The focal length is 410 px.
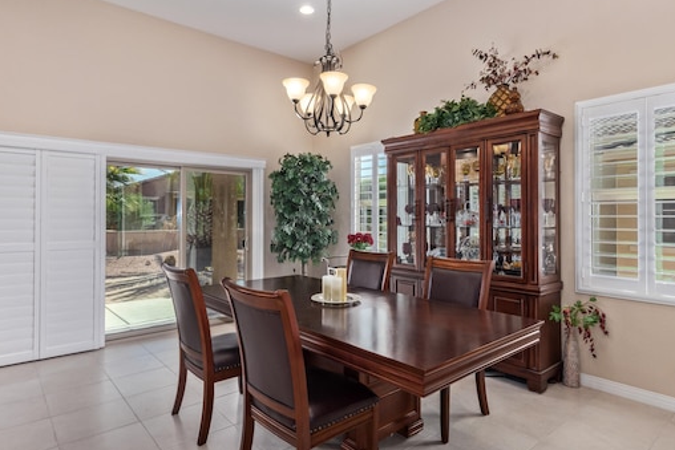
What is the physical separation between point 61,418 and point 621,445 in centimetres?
351

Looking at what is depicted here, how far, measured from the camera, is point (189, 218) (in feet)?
16.3

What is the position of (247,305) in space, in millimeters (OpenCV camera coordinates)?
(-408, 366, 1894)

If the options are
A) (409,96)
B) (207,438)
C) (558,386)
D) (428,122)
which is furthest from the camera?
(409,96)

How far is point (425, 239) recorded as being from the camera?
4.08 meters

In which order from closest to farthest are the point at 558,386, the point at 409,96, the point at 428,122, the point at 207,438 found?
the point at 207,438 < the point at 558,386 < the point at 428,122 < the point at 409,96

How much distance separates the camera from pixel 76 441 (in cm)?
251

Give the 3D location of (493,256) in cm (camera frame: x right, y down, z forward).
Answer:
(132, 27, 353)

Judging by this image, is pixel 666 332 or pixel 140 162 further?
pixel 140 162

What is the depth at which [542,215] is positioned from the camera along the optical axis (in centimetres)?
327

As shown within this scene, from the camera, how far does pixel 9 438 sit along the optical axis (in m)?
2.54

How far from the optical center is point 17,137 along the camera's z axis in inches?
144

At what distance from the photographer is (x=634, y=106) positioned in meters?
3.01

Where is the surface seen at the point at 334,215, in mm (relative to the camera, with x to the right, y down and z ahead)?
(-47, -135, 5694)

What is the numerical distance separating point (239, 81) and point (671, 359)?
5087mm

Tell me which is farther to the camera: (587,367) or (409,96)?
(409,96)

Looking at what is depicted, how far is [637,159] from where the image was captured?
3024 millimetres

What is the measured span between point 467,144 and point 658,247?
159 centimetres

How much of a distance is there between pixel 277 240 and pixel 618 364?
362cm

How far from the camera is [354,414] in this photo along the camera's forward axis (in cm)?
199

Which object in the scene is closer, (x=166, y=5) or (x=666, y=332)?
(x=666, y=332)

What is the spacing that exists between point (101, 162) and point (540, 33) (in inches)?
170

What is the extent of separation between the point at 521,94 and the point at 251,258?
3.65 metres
